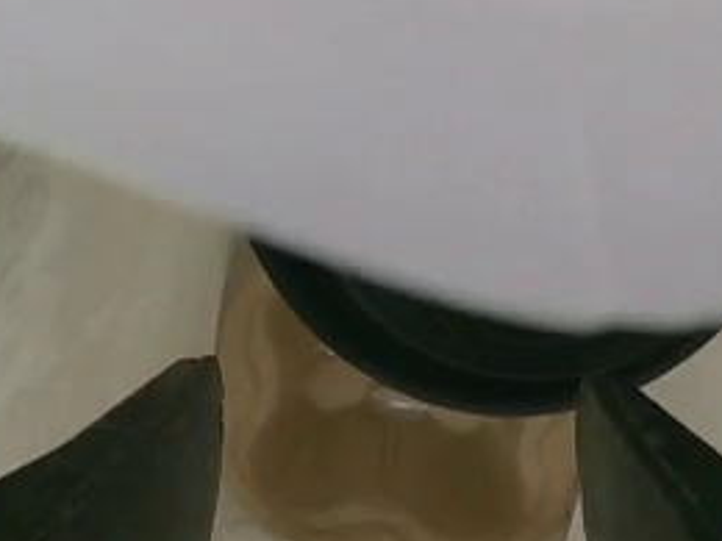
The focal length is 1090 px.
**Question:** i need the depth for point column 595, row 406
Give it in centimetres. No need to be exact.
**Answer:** around 14 cm

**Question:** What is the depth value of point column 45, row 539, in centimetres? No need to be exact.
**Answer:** around 9 cm

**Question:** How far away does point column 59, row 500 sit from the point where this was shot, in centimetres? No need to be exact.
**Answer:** around 10 cm

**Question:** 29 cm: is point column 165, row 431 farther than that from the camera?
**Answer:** no

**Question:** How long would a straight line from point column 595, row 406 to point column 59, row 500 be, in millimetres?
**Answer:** around 69 mm

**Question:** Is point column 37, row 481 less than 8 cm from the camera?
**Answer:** no

